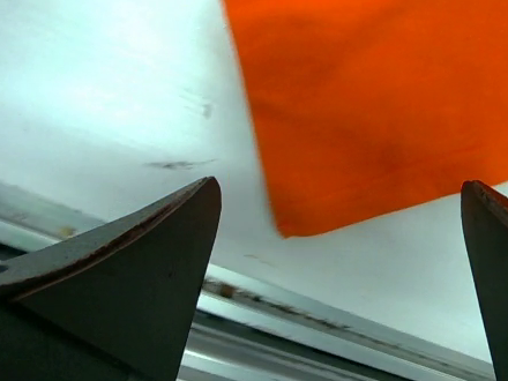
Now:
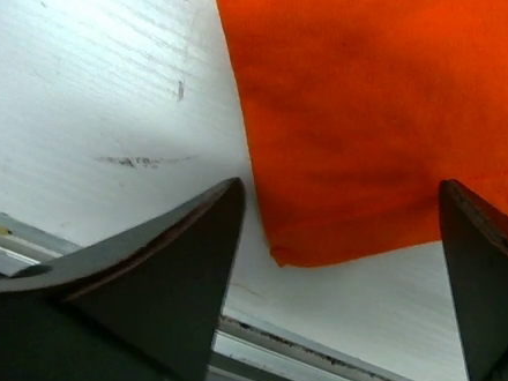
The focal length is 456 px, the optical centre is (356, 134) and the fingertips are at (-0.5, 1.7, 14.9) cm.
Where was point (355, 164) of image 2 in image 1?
[336, 155]
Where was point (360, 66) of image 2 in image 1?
[334, 86]
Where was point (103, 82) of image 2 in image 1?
[153, 109]
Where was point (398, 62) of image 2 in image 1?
[361, 82]
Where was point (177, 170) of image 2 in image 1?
[205, 169]
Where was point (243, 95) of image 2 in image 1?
[253, 110]
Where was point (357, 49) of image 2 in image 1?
[331, 74]
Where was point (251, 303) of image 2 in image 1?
[262, 273]
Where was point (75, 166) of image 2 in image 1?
[130, 171]
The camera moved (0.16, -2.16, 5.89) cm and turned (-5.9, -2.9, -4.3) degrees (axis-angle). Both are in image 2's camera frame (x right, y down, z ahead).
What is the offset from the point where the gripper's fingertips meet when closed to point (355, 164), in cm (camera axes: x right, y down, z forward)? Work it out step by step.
In image 1: (336, 155)
Lens distortion: small
Without the rotation = (336, 155) rotated by (5.9, 2.9, 4.3) degrees = (359, 107)
Shift in y = 107 − 164 = -57 px
Pixels from centre = 107 − 134 = -27 px
Depth = (focal length × move down − pixels from centre × move ahead) / shift = (456 × (-2.16) − (-27) × 5.89) / (-57) = (-984.96 − (-159.03)) / (-57) = -825.93 / (-57) = 14.5 cm
Right of the camera = (x − centre x) × depth / focal length = (355 − 356) × 14.5 / 456 = 0.0 cm
Down from the camera = (y − centre y) × depth / focal length = (164 − 134) × 14.5 / 456 = 1.0 cm
From the fingertips = (right, down, depth) − fingertips = (0.0, 1.0, 14.5) − (-0.5, 1.7, 14.9) = (0.5, -0.7, -0.4) cm
Is that point where the fingertips would close? yes
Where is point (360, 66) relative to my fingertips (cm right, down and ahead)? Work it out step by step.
In image 1: (334, 86)
Lens distortion: small
Without the rotation = (334, 86) rotated by (5.9, 2.9, 4.3) degrees = (362, 37)
Shift in y = 37 − 66 = -29 px
Pixels from centre = 37 − 134 = -97 px
Depth = (focal length × move down − pixels from centre × move ahead) / shift = (456 × (-2.16) − (-97) × 5.89) / (-29) = (-984.96 − (-571.33)) / (-29) = -413.63 / (-29) = 14.3 cm
Right of the camera = (x − centre x) × depth / focal length = (360 − 356) × 14.3 / 456 = 0.1 cm
Down from the camera = (y − centre y) × depth / focal length = (66 − 134) × 14.3 / 456 = -2.1 cm
From the fingertips = (right, down, depth) − fingertips = (0.1, -2.1, 14.3) − (-0.5, 1.7, 14.9) = (0.6, -3.8, -0.6) cm
Is that point where the fingertips would close? no
